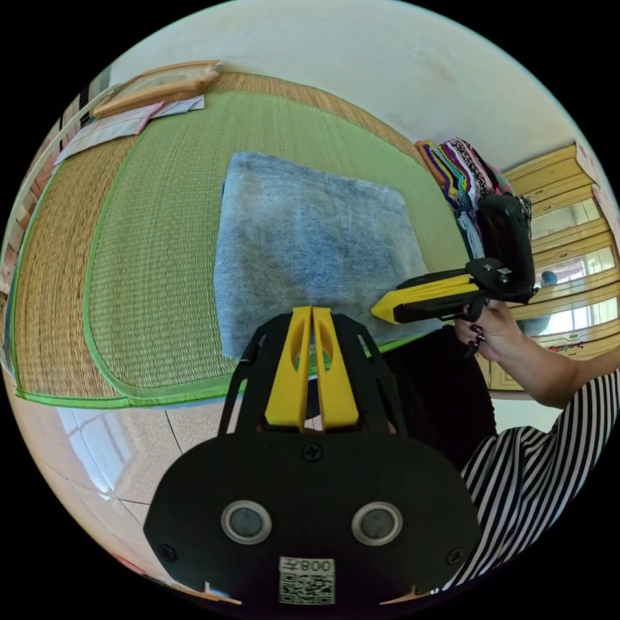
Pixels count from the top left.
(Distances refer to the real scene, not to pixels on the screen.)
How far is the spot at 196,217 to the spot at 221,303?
17.4 centimeters

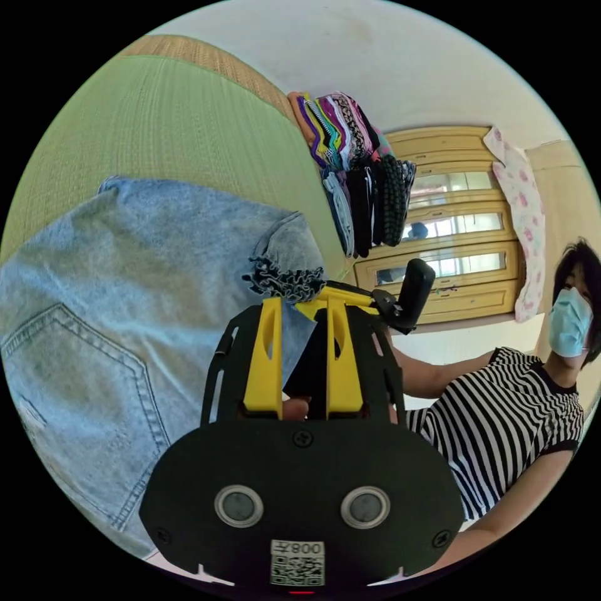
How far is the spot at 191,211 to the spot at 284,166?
46.3 centimeters

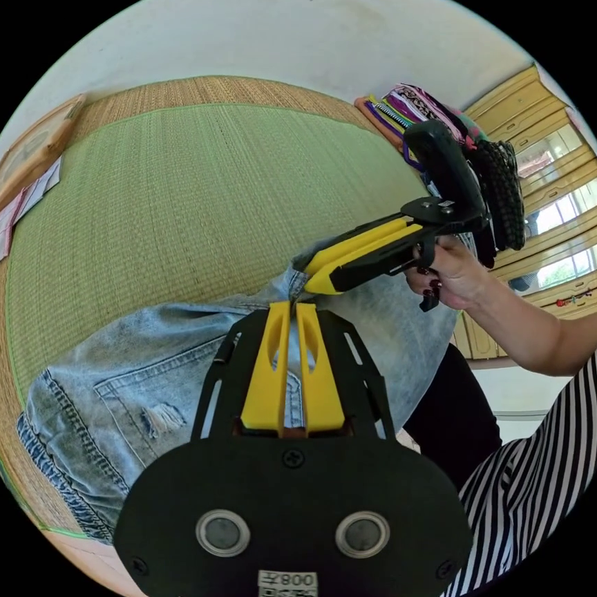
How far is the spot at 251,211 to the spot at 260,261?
10.3 centimeters

